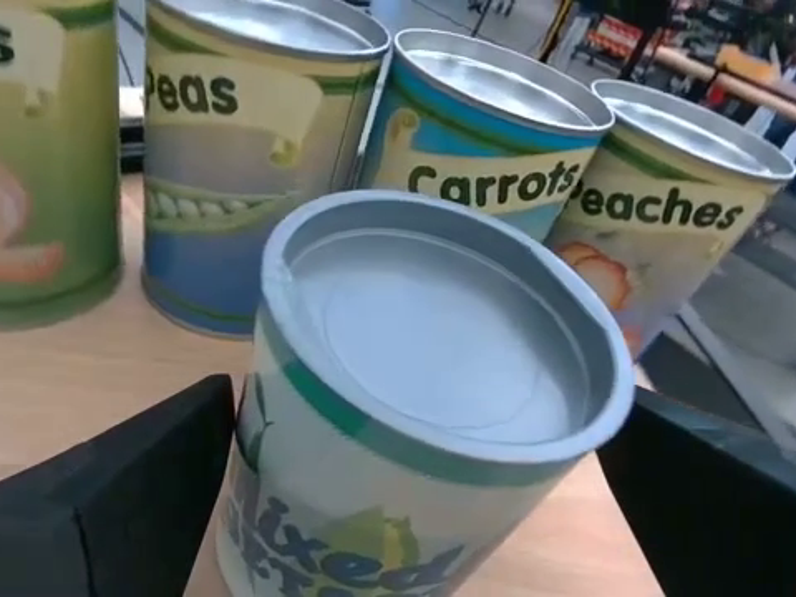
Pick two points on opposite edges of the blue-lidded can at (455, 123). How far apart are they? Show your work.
Actual size ≈ 5.8 cm
Edges: (380, 101), (585, 162)
Apparent size = √((585 - 380)² + (162 - 101)²) = 214 px
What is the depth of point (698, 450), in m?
0.08
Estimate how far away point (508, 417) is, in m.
0.09
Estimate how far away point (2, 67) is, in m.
0.11
